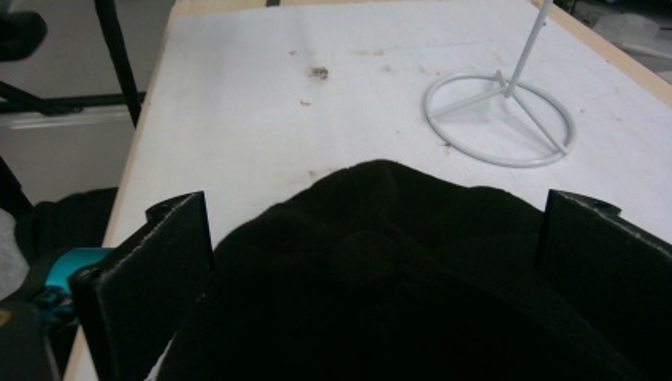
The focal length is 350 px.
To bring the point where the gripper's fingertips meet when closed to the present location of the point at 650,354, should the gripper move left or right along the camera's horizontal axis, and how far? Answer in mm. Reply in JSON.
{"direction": "right", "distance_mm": 48}

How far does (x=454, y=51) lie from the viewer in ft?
1.316

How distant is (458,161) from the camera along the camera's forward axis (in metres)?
0.276

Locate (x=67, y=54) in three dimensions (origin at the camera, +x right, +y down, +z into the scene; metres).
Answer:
(-1.238, -0.622, 1.575)

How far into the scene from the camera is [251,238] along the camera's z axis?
14.5cm

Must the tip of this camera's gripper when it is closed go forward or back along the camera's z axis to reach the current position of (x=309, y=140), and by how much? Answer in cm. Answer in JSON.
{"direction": "forward", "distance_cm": 17.8}

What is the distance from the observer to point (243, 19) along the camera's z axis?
1.476ft

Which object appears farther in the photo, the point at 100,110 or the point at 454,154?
the point at 100,110

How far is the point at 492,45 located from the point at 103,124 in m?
1.404

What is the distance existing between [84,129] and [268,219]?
148.5cm

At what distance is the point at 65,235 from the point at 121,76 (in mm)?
240

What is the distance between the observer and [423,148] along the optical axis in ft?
0.938

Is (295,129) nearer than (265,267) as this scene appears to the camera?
No

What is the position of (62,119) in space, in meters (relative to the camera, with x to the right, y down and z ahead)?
(-1.060, -0.271, 1.325)

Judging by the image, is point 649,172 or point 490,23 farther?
point 490,23

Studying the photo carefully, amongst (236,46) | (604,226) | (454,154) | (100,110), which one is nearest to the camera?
(604,226)

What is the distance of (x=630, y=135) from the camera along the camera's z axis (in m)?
0.305

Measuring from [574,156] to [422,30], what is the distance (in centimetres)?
24.6

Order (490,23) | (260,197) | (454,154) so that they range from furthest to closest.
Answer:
1. (490,23)
2. (454,154)
3. (260,197)

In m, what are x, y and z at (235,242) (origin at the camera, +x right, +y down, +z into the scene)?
(-0.043, 0.022, 0.147)

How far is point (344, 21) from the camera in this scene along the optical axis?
45.0cm

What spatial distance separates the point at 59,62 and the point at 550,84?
193.4cm

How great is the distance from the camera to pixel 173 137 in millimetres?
292

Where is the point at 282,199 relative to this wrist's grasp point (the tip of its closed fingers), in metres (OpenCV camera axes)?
(-0.047, 0.000, 0.134)

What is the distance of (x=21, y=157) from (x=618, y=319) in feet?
5.301

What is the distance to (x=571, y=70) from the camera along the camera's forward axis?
1.240ft

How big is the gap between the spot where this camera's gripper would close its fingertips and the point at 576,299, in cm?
6.0
